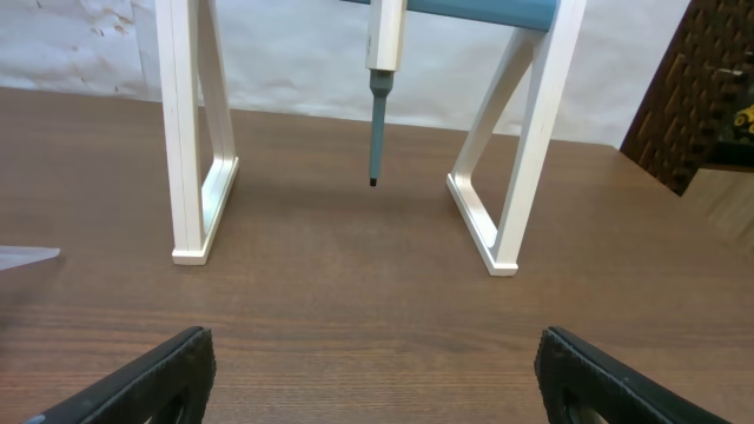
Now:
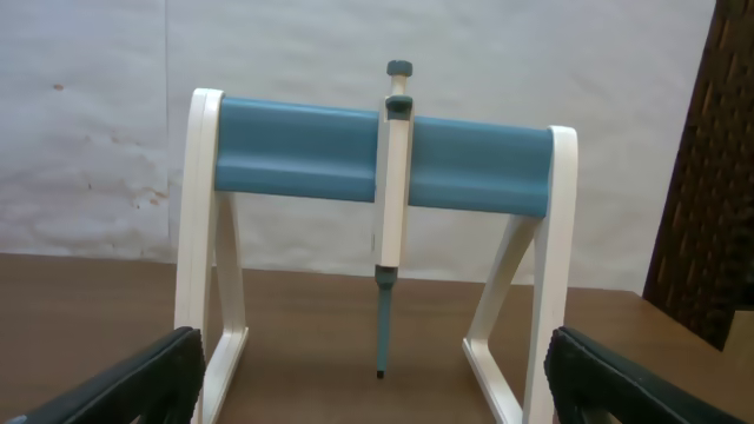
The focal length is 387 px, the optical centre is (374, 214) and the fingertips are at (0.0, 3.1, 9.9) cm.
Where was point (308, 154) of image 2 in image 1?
out of view
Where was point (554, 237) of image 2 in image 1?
[553, 57]
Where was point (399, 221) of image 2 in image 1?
[398, 19]
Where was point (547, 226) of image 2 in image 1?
[548, 43]
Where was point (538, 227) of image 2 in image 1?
[539, 47]
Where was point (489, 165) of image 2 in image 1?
out of view
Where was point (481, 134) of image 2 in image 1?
out of view
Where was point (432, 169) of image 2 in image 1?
out of view
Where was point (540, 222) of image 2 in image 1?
[541, 39]
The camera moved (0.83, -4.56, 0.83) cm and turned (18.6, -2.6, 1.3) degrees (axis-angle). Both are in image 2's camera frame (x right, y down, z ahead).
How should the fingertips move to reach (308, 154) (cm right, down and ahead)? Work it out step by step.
In image 1: out of view, so can't triangulate
Depth ≈ 28.9 cm
Right of the camera = (x − centre x) × depth ÷ focal length = (308 − 374) × 28.9 ÷ 387 = -4.9 cm
Down from the camera = (y − centre y) × depth ÷ focal length = (154 − 214) × 28.9 ÷ 387 = -4.5 cm
From the fingertips = (right, down, depth) − fingertips = (-4.9, -4.5, 28.9) − (0.0, 3.1, 9.9) = (-4.9, -7.6, 19.0) cm
Is that point where the fingertips would close? no
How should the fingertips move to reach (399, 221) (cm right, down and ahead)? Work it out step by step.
In image 1: (398, 19)
Lens distortion: small
Corrected for the turn = (398, 19) rotated by (-18.6, 2.6, -1.3) degrees = (410, 158)
Disparity in y = 158 − 221 = -63 px
Pixels from centre = 158 − 214 = -56 px
Depth = (focal length × move down − pixels from centre × move ahead) ÷ disparity = (387 × (-4.56) − (-56) × 0.83) ÷ (-63) = (-1764.72 − (-46.48)) ÷ (-63) = -1718.24 ÷ (-63) = 27.3 cm
Right of the camera = (x − centre x) × depth ÷ focal length = (399 − 374) × 27.3 ÷ 387 = 1.8 cm
Down from the camera = (y − centre y) × depth ÷ focal length = (221 − 214) × 27.3 ÷ 387 = 0.5 cm
From the fingertips = (right, down, depth) − fingertips = (1.8, 0.5, 27.3) − (0.0, 3.1, 9.9) = (1.8, -2.6, 17.4) cm
Is that point where the fingertips would close? no
